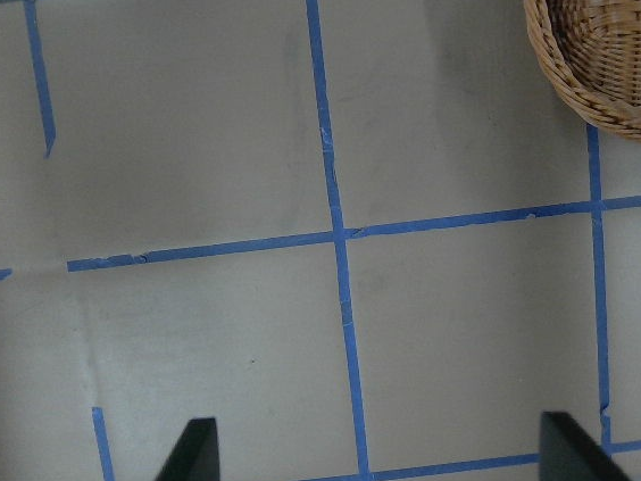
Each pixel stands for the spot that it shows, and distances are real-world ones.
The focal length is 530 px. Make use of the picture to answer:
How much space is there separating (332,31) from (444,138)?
13.5 centimetres

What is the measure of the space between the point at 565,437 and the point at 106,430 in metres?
0.482

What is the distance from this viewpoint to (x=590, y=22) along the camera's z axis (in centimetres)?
43.8

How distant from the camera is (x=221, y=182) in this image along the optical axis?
0.475m

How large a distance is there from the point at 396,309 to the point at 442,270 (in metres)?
0.056

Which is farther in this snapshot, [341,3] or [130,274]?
[130,274]

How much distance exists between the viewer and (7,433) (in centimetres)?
51.1

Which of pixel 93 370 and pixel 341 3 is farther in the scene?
pixel 93 370

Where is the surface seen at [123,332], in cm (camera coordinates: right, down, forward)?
(-18.2, 8.5, 49.6)

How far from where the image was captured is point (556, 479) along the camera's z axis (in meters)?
0.133

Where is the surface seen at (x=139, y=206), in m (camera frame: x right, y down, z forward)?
(-0.162, -0.031, 0.479)

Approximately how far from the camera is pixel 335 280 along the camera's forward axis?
485 millimetres

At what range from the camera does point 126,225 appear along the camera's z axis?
0.481 meters

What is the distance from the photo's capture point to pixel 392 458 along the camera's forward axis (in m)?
0.509

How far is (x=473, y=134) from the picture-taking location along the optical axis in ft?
1.526

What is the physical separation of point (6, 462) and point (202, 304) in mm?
249

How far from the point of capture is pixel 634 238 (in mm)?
476

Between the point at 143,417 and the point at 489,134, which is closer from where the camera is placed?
the point at 489,134

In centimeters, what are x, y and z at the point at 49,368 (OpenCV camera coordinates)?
(-25.3, 12.0, 50.2)

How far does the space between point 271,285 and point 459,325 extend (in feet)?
0.587

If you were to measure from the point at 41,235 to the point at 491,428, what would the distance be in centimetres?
45.5
